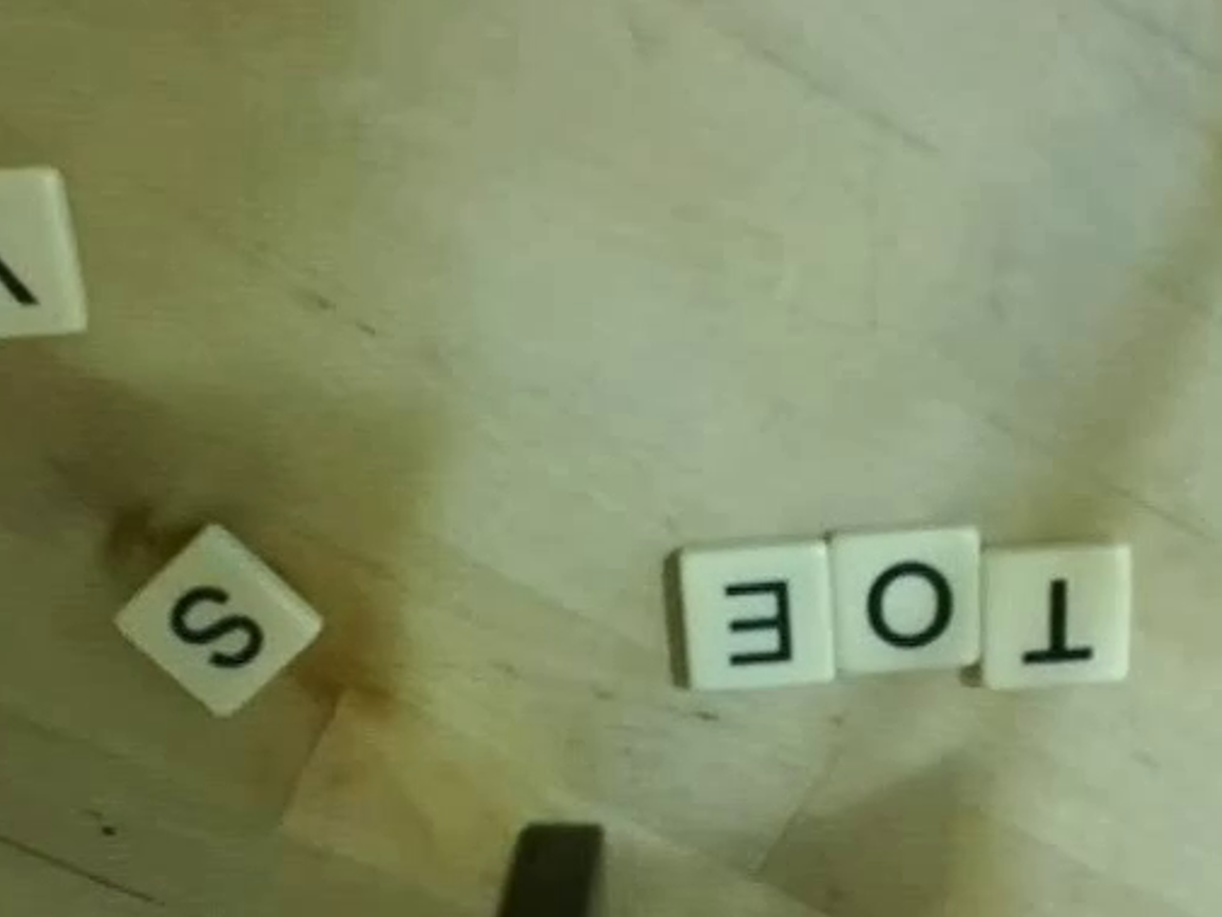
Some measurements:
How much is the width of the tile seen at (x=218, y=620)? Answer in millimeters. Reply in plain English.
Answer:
That'd be about 19 mm.
